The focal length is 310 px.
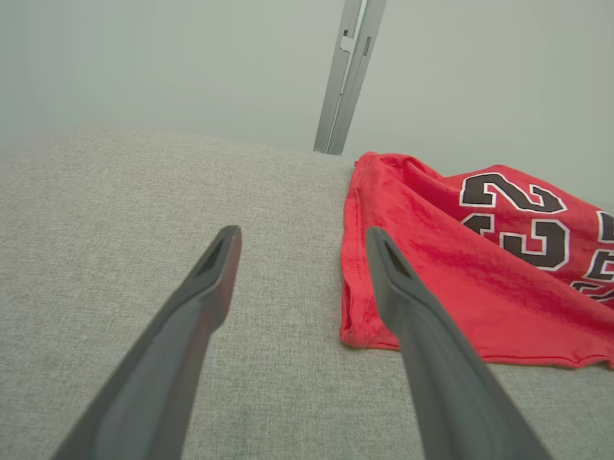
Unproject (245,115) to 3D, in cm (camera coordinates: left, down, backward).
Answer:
(14.0, -26.3, -69.8)

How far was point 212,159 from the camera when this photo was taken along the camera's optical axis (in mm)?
355

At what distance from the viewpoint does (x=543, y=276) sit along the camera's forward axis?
9.76 inches

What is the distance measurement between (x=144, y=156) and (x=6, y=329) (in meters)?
0.220

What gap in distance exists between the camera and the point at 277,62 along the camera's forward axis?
634 mm

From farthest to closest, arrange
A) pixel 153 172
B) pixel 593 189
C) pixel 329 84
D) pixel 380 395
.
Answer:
pixel 593 189 → pixel 329 84 → pixel 153 172 → pixel 380 395

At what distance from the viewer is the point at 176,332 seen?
0.066 m

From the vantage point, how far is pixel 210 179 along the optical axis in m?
0.317

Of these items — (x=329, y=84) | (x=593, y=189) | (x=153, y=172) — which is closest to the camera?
(x=153, y=172)

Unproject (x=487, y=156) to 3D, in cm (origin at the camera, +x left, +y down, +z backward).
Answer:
(-45.3, -18.7, -78.6)

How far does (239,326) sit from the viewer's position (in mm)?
195

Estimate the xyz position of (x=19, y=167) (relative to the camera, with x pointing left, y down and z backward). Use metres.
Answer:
(0.288, -0.063, -0.289)

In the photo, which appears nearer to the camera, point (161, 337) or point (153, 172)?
point (161, 337)

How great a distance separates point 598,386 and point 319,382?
19.8 cm

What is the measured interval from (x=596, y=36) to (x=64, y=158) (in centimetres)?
98.3

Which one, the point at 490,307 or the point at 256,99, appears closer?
the point at 490,307

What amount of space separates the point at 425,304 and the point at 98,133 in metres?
0.438

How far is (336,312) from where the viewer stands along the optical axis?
0.714 feet

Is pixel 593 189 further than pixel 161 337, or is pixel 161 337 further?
pixel 593 189

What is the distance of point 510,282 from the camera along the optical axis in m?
0.254

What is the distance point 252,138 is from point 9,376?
2.149 ft

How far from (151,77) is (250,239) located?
58.3cm

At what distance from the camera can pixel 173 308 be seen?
70mm
